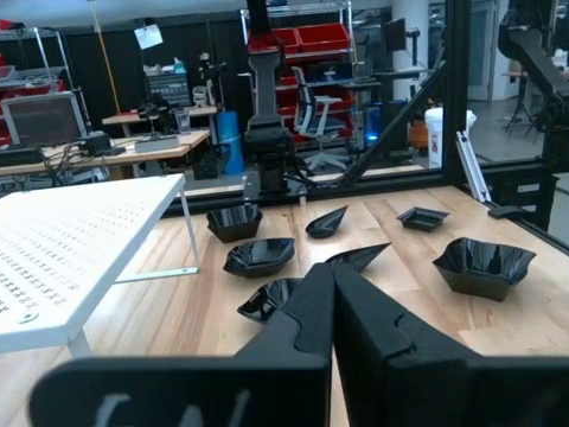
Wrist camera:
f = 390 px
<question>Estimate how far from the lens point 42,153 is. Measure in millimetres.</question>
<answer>1942mm</answer>
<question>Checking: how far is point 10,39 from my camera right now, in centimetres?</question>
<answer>358.4cm</answer>
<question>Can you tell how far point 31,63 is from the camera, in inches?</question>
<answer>146.9in</answer>
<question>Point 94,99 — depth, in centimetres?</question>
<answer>398.9cm</answer>
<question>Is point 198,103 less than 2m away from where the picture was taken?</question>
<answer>no</answer>
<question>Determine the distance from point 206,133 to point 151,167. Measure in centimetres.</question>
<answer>39.0cm</answer>
